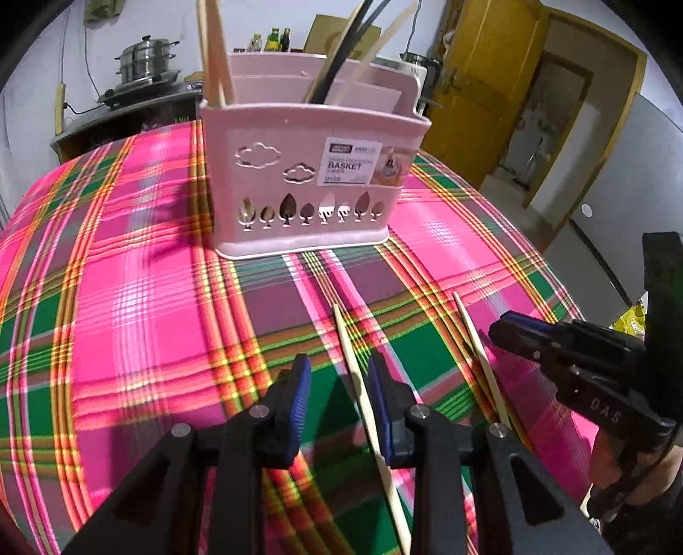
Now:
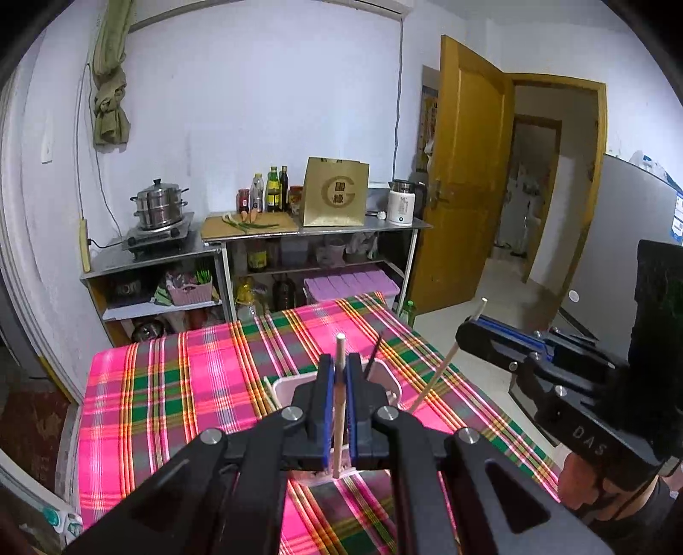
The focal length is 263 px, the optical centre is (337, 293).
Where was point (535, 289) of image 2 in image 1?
[534, 218]
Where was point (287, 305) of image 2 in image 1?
hidden
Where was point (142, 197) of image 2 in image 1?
[128, 52]
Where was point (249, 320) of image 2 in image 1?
hidden
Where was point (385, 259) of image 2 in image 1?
hidden
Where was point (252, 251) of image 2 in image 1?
hidden
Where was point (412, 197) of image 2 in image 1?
[424, 71]
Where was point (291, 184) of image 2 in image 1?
[292, 46]
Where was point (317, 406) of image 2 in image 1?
on the gripper
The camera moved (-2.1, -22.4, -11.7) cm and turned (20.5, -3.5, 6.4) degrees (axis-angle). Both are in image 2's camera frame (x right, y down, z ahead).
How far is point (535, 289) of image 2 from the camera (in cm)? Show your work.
Same point in image 1: (534, 218)
Lens distortion: too large to triangulate
Estimated depth ~ 245.2 cm
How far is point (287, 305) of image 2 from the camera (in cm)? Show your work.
Same point in image 1: hidden, so can't triangulate
Estimated depth ~ 167.3 cm
